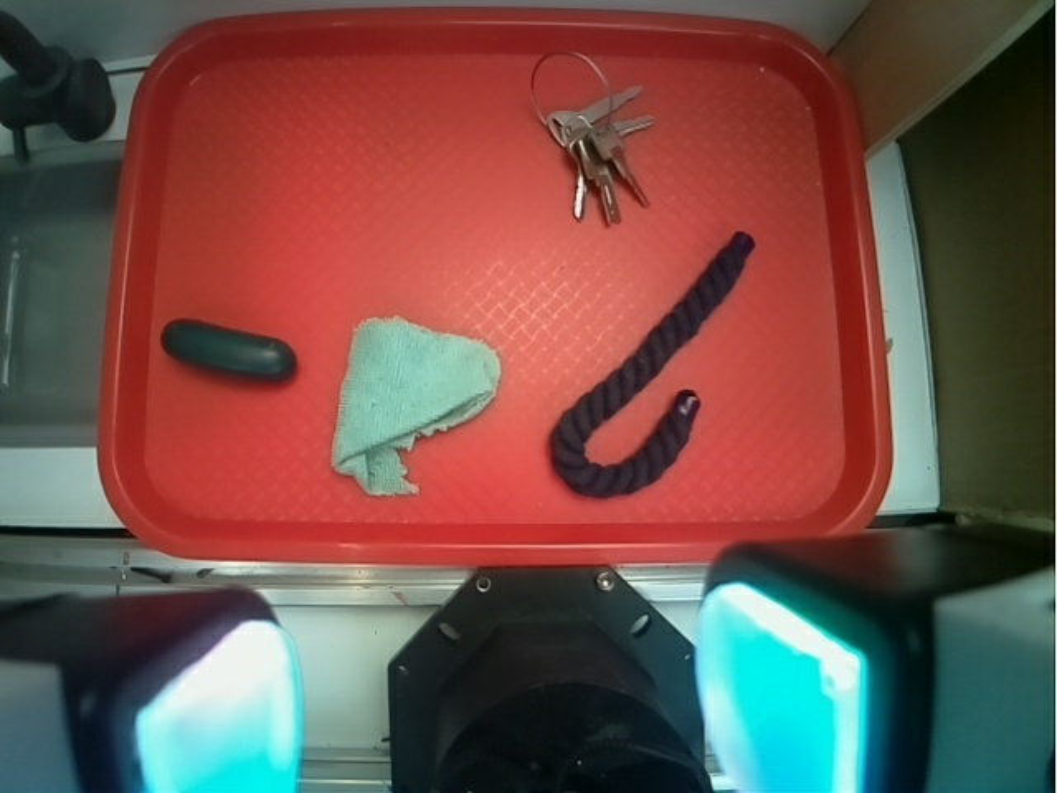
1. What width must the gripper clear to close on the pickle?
about 2.2 cm
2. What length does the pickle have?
about 7.3 cm
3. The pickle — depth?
about 27.4 cm
